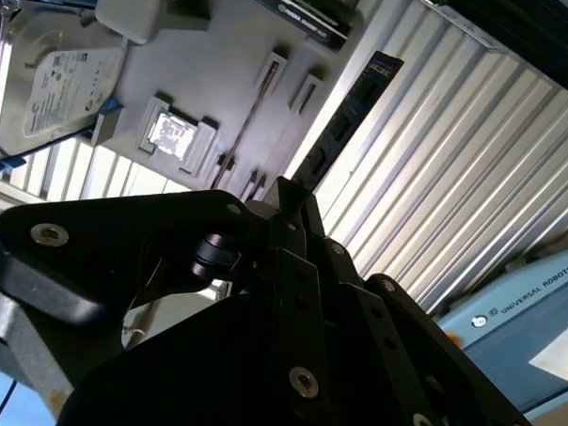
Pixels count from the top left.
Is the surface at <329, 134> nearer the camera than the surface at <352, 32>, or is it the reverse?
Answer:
The surface at <329, 134>.
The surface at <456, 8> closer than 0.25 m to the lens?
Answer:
Yes.
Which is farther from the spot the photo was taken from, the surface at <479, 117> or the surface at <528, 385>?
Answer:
The surface at <528, 385>.
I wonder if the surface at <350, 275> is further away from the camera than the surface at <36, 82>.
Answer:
No.
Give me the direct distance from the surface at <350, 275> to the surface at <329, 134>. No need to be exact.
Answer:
About 0.06 m.
